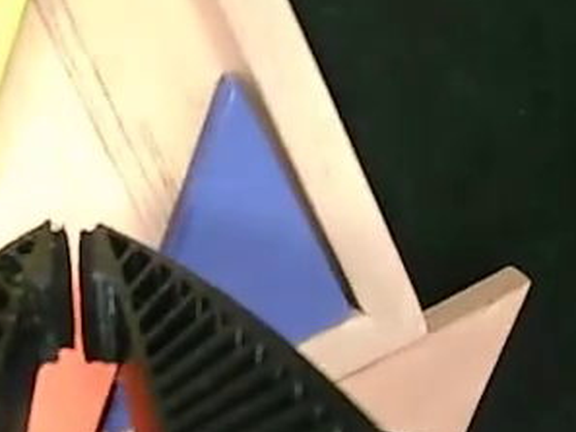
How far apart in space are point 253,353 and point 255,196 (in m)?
0.053

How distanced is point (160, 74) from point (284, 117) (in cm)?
2.3

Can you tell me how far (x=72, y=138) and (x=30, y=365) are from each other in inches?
1.88

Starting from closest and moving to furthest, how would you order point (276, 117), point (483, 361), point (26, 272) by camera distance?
point (26, 272)
point (276, 117)
point (483, 361)

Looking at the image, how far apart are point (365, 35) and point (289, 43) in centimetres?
1.5

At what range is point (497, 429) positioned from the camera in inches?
7.58

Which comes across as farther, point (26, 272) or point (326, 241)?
point (326, 241)

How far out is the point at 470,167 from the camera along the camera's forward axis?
6.67 inches

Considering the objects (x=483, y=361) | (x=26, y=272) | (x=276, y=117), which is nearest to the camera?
(x=26, y=272)

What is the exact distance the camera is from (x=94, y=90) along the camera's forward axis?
0.144m

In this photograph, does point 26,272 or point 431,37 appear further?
point 431,37

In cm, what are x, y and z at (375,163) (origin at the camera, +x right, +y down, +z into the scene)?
(1.6, -1.0, 16.4)

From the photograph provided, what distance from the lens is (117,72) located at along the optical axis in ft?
0.471

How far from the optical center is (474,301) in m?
0.176

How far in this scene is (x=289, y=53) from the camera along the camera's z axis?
0.149 m

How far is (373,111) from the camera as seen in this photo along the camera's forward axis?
0.160 meters

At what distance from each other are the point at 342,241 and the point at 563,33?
0.177 feet

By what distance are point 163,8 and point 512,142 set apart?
70 mm

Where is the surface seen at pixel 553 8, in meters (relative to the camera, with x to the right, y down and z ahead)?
(0.046, -0.037, 0.163)

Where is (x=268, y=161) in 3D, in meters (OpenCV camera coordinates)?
(-0.003, -0.009, 0.154)

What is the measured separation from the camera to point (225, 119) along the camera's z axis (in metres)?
0.149

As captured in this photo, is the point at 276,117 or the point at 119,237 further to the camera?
the point at 276,117

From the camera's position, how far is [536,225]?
178 millimetres
